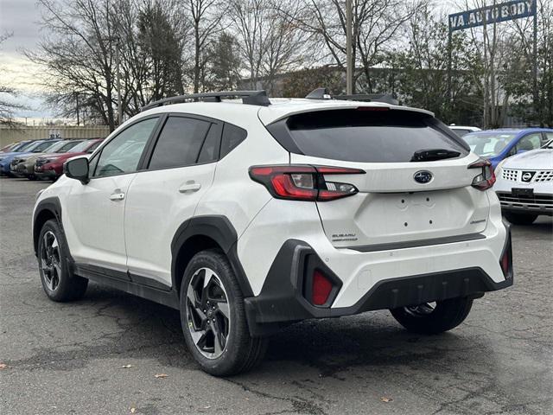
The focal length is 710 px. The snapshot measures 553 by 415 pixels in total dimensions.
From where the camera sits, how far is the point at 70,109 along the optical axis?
47.6m

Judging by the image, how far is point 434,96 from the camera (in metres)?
37.2

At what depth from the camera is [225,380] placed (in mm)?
4285

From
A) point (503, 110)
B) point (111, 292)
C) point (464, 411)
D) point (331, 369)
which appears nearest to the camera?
point (464, 411)

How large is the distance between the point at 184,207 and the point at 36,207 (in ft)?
9.32

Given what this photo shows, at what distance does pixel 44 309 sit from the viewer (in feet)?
20.5

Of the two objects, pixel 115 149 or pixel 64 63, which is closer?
pixel 115 149

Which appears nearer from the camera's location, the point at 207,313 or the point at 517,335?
the point at 207,313

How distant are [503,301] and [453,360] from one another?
77.4 inches

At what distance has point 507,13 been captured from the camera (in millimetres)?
30984

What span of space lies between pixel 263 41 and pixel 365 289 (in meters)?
39.3

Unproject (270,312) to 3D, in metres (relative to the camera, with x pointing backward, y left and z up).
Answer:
(-3.89, 0.04, -0.58)

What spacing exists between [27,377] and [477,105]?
34.9m

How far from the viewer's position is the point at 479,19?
3206 cm

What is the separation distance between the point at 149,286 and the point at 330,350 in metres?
1.35

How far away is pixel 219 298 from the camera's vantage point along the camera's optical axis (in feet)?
14.2

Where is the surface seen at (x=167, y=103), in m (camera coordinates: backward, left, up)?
(-5.46, 0.84, 0.80)

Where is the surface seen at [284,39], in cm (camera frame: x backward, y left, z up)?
(-4022, -47, 956)

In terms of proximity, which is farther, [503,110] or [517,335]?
[503,110]

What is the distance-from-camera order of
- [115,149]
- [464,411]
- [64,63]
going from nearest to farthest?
[464,411], [115,149], [64,63]

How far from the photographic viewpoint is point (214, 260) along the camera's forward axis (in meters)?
4.24

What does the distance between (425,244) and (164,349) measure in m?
2.02

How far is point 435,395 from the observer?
13.2ft
